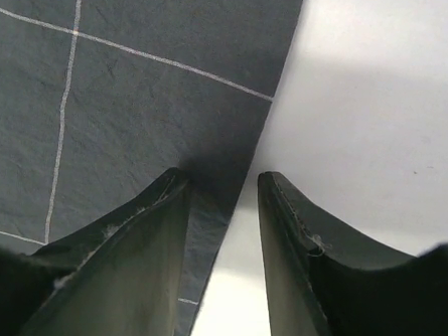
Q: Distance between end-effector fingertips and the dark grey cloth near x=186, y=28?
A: 5.5 centimeters, roughly.
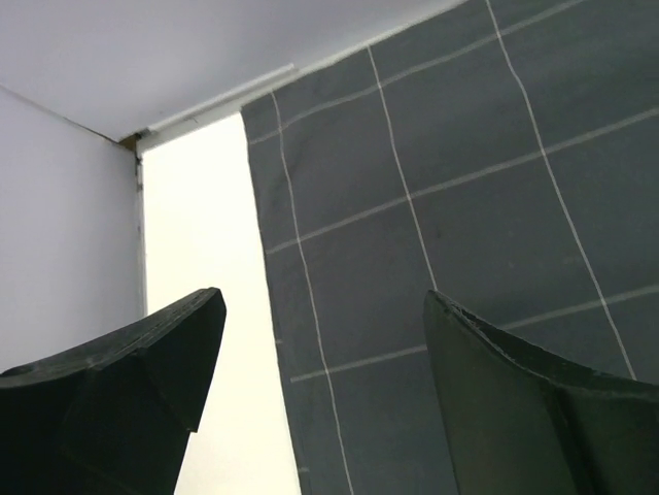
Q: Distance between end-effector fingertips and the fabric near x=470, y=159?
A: 17.3 centimeters, roughly.
